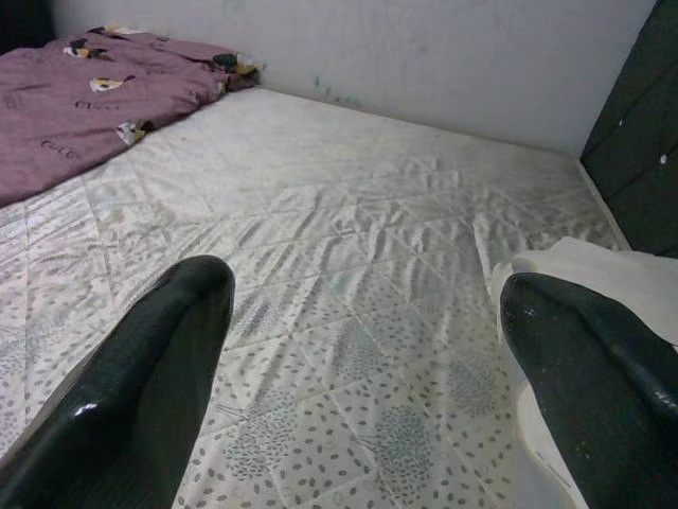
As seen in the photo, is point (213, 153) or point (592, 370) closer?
point (592, 370)

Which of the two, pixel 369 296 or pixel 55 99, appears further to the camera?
pixel 55 99

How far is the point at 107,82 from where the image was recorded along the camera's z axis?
3.749ft

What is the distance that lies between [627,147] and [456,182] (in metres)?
0.395

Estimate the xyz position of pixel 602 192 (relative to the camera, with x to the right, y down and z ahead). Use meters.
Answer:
(0.634, -0.151, 1.049)

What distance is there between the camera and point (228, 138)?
1.040 meters

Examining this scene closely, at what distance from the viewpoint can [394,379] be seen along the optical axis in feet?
1.740

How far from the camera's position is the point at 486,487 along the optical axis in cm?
43.8

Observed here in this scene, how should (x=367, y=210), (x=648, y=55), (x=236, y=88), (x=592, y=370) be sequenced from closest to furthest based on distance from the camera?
(x=592, y=370) < (x=367, y=210) < (x=648, y=55) < (x=236, y=88)

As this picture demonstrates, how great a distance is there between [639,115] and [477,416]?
33.78 inches

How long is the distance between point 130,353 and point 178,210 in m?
0.748

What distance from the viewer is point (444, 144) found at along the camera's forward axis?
121.0 centimetres

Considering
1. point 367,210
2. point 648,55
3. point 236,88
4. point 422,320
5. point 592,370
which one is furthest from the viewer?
point 236,88

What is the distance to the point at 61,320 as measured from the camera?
52.7cm

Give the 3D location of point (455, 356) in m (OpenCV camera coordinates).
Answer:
(0.150, 0.137, 0.576)

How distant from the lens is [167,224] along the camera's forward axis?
2.369 ft

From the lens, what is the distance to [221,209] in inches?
30.78

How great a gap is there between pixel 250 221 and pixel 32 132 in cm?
51.7

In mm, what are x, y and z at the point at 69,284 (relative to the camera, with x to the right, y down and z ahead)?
(-368, 41, 579)

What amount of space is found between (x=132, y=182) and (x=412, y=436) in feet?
2.213

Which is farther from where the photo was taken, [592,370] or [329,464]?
[329,464]

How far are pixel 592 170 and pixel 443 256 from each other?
0.646 metres

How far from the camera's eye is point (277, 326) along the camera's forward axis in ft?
1.873
